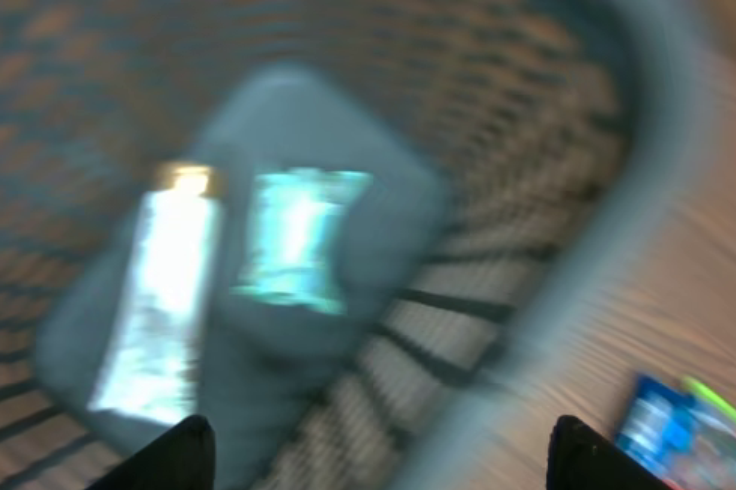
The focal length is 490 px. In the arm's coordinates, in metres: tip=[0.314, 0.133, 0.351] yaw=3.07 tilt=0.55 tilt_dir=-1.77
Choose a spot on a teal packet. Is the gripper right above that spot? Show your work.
Teal packet: at (304, 196)
Spot straight below the gripper: (342, 342)
Gap right in the image ~ -0.033 m
Gap up in the image ~ 0.119 m
Image right, in the arm's axes = (cos(yaw), sin(yaw)) = (cos(3.07), sin(3.07)) = (-0.997, 0.072)
Image up, in the arm's axes = (-sin(yaw), cos(yaw)) = (-0.072, -0.997)
Move = gap right * image right + gap up * image up = -0.033 * (-0.997, 0.072) + 0.119 * (-0.072, -0.997) = (0.024, -0.121) m
New position = tip + move = (0.314, 0.133) + (0.024, -0.121) = (0.338, 0.012) m
Distance to move = sqrt(0.024**2 + (-0.121)**2) = 0.123 m
Lined up (within 0.02 m)? 0.123 >= 0.02, so no
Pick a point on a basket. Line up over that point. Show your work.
Basket: at (529, 102)
Spot straight below the gripper: (342, 342)
Gap right in the image ~ 0.099 m
Gap up in the image ~ 0.143 m
Image right, in the arm's axes = (cos(yaw), sin(yaw)) = (cos(3.07), sin(3.07)) = (-0.997, 0.072)
Image up, in the arm's axes = (-sin(yaw), cos(yaw)) = (-0.072, -0.997)
Move = gap right * image right + gap up * image up = 0.099 * (-0.997, 0.072) + 0.143 * (-0.072, -0.997) = (-0.109, -0.135) m
New position = tip + move = (0.314, 0.133) + (-0.109, -0.135) = (0.205, -0.002) m
Distance to move = sqrt((-0.109)**2 + (-0.135)**2) = 0.174 m
Already lined up (within 0.02 m)? 0.174 >= 0.02, so no
